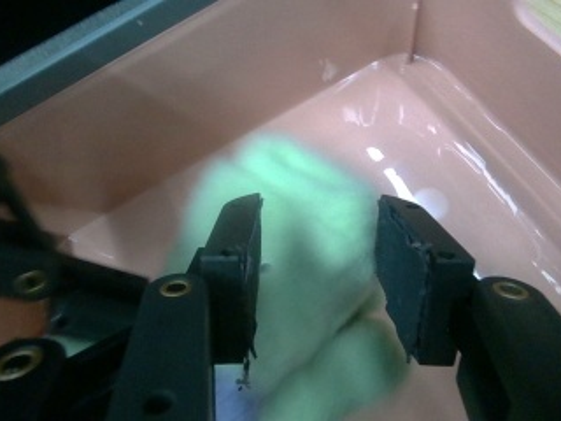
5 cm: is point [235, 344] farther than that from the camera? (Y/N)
Y
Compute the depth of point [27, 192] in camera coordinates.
17.6 cm
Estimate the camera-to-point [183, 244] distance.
19.6 cm
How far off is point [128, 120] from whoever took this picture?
17.1 cm
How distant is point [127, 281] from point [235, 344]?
3.4 cm
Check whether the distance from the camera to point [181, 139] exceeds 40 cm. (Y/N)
N
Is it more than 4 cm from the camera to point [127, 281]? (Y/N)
Y
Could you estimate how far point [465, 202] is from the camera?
17.3 cm
